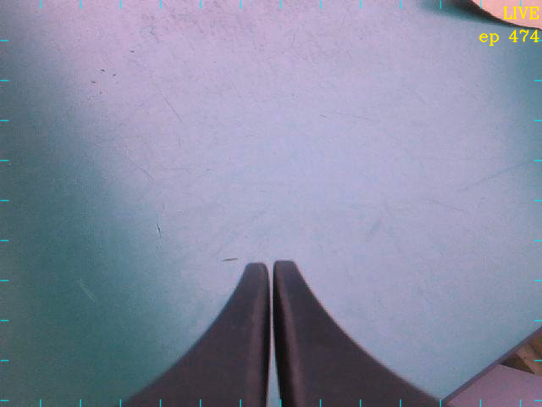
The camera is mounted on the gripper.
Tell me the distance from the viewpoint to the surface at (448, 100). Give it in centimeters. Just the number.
35.6
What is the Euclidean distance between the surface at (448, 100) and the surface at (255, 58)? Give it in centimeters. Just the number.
16.8
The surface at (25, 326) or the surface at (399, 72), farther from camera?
surface at (399, 72)
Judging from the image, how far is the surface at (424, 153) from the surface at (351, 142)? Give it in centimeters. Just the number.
5.8
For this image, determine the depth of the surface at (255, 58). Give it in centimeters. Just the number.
36.4
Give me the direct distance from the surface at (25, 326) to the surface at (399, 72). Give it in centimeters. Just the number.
33.7
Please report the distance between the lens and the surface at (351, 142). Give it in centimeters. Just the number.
32.9
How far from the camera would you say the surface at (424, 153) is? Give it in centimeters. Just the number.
32.8
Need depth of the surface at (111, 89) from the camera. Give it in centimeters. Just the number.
33.7
